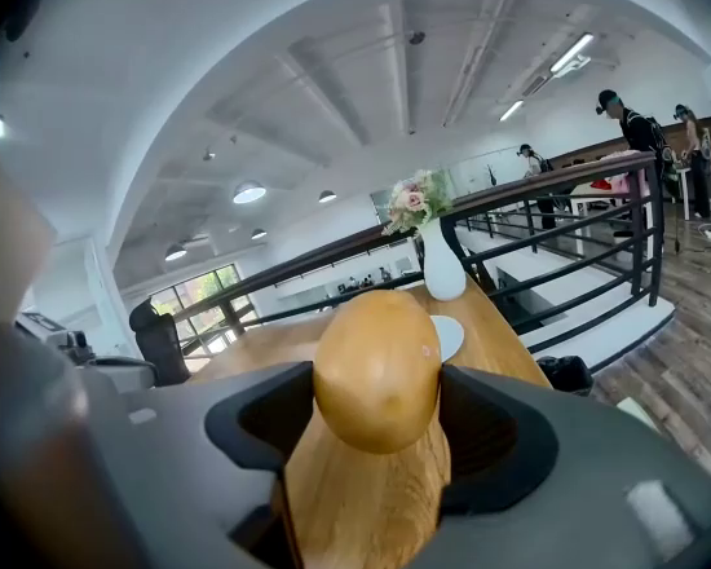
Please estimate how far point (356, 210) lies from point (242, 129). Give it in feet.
13.4
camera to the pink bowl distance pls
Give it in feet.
Not in view.
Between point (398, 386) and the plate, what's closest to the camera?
point (398, 386)
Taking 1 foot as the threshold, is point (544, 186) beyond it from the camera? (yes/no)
Yes.
